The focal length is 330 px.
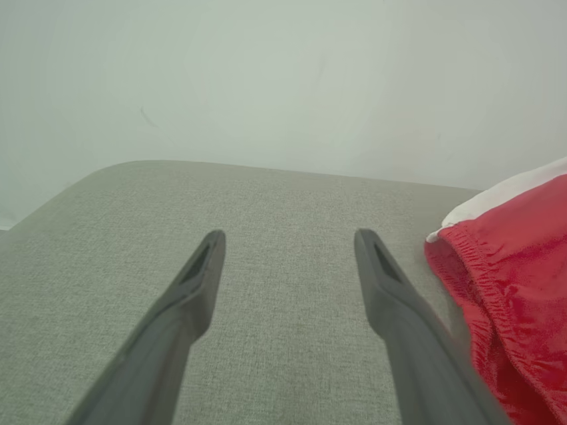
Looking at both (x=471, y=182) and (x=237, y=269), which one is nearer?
(x=237, y=269)

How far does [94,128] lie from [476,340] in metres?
0.700

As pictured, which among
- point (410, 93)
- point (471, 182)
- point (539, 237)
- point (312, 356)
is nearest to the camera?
point (312, 356)

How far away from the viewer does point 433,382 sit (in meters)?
0.062

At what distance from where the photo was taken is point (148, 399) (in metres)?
0.057

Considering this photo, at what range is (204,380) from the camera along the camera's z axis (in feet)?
0.633

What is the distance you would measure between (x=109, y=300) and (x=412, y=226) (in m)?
0.293

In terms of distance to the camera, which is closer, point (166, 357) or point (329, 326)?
point (166, 357)

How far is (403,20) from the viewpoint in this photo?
52.2 cm

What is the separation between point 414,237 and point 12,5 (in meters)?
0.739

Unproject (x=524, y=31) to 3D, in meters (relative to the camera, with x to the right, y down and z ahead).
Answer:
(0.393, -0.295, 0.516)

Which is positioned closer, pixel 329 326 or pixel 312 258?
pixel 329 326

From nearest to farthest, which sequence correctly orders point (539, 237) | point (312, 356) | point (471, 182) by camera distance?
point (312, 356)
point (539, 237)
point (471, 182)

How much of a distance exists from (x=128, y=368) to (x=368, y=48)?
1.958 feet

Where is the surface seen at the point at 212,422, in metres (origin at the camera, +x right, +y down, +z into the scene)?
(-0.040, 0.119, 0.174)

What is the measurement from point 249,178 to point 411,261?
235mm

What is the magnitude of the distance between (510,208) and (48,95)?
2.472 feet

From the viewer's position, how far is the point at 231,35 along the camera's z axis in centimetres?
54.9

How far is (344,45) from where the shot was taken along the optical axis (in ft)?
1.786

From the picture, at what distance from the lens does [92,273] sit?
263 millimetres

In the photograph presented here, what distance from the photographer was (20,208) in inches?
28.57

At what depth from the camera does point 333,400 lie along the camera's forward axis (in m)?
0.187

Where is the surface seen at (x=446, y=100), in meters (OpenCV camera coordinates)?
(0.289, -0.199, 0.572)
